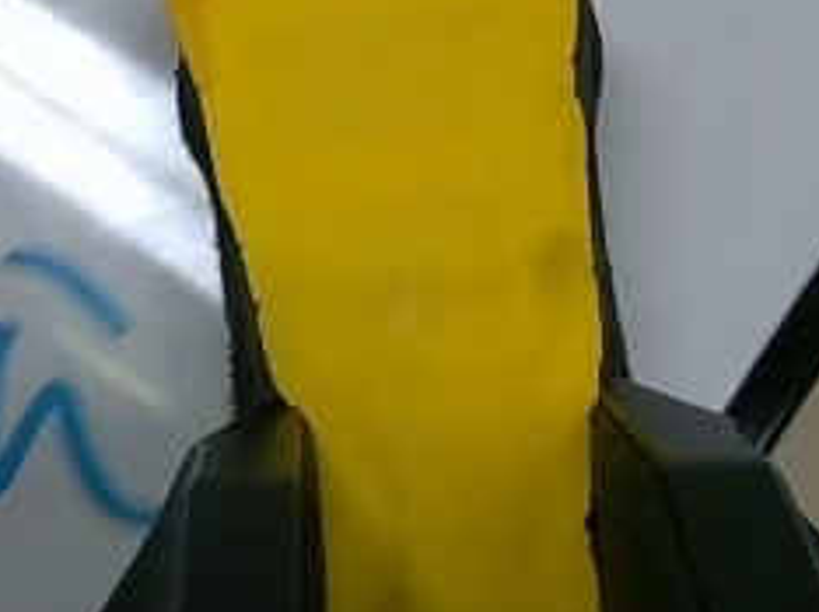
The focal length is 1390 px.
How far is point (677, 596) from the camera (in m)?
0.078
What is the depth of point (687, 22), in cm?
13.5
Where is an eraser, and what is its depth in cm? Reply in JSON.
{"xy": [414, 372], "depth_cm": 10.2}
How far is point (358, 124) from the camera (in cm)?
10.7
